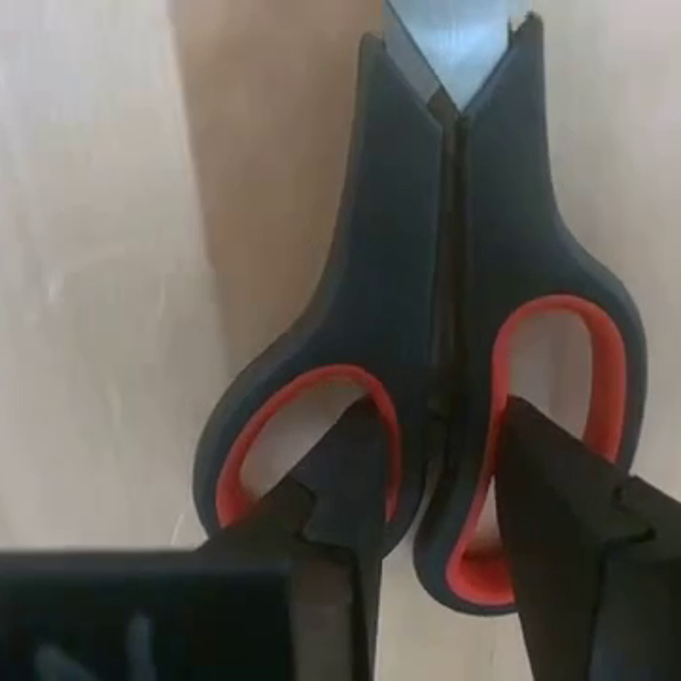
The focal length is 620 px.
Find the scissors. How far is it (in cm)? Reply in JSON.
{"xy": [456, 261], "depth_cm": 9.0}
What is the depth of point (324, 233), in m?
0.098
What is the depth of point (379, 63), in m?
0.078
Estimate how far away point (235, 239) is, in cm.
9.7
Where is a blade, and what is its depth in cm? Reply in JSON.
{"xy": [445, 34], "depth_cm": 8.1}
